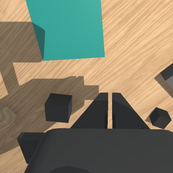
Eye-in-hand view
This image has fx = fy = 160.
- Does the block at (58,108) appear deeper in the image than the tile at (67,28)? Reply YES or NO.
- YES
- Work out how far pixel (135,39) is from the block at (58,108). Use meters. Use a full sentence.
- The real-world distance between pixel (135,39) and the block at (58,108) is approximately 0.158 meters.
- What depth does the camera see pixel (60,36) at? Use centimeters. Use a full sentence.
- The distance between the lens and pixel (60,36) is 23.0 centimeters.
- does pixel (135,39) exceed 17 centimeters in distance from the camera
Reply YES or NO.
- YES
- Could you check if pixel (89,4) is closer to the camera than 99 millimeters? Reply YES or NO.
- NO
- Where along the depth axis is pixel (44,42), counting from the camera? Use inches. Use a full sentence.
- The depth of pixel (44,42) is 9.3 inches.
